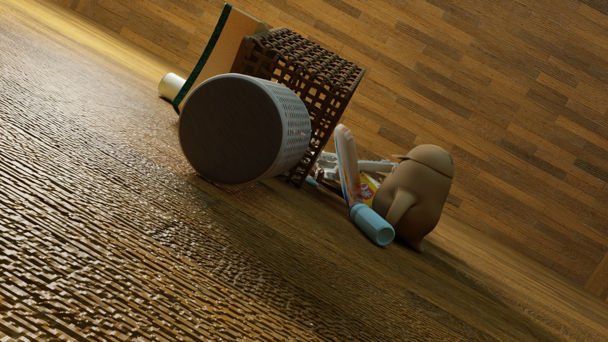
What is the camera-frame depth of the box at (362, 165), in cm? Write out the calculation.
Edge pixels: (323, 170), (392, 169)
Physical size across the line of sight ≈ 17.5 cm
Size in pixels = √((392 - 323)² + (170 - 169)²) = 69 px
Focal length ≈ 440 px
Distance from the camera = focal length × physical size / size in pixels = 440 × 17.5 / 69 = 111.6 cm
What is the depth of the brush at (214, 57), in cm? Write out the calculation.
Edge pixels: (234, 7), (176, 112)
Physical size across the line of sight ≈ 25.4 cm
Size in pixels = √((234 - 176)² + (112 - 7)²) = 120 px
Distance from the camera = focal length × physical size / size in pixels = 440 × 25.4 / 120 = 93.1 cm
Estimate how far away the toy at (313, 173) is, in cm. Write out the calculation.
Edge pixels: (295, 170), (324, 170)
Physical size across the line of sight ≈ 7.0 cm
Size in pixels = 324 - 295 = 29 px
Distance from the camera = focal length × physical size / size in pixels = 440 × 7.0 / 29 = 106.2 cm
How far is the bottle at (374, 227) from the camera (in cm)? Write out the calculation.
Edge pixels: (350, 206), (391, 242)
Physical size across the line of sight ≈ 9.6 cm
Size in pixels = √((391 - 350)² + (242 - 206)²) = 55 px
Distance from the camera = focal length × physical size / size in pixels = 440 × 9.6 / 55 = 76.8 cm
